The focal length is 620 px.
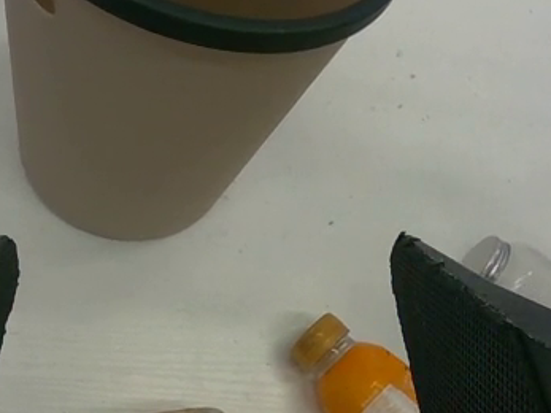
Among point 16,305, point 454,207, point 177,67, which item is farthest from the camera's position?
point 454,207

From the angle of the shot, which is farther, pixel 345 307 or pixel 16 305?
pixel 345 307

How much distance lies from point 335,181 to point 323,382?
0.17 meters

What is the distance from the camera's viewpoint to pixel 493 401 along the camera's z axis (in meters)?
0.10

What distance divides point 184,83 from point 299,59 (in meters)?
0.05

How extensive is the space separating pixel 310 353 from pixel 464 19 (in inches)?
17.34

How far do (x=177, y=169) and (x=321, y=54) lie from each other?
0.11 meters

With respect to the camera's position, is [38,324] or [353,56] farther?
[353,56]

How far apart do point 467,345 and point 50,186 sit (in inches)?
13.50

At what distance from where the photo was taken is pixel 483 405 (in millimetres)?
100

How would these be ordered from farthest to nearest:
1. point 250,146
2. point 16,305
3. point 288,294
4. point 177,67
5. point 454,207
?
point 454,207
point 288,294
point 16,305
point 250,146
point 177,67

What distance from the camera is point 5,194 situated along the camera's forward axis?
417mm

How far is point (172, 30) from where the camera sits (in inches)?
8.68

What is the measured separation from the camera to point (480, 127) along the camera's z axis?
24.01 inches

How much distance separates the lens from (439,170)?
1.859 feet

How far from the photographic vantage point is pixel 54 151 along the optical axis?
35.2 centimetres

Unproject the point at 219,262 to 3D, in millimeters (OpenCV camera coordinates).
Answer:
(-41, 41, 453)

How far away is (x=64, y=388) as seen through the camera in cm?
37.8

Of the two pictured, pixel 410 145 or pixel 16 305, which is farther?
pixel 410 145

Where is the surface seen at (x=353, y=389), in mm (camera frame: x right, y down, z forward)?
(47, 113, 392)

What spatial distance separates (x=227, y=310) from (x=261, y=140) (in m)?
0.14

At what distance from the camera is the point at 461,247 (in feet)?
1.76

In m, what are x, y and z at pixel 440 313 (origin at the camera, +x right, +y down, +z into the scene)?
(0.031, 0.020, 0.119)
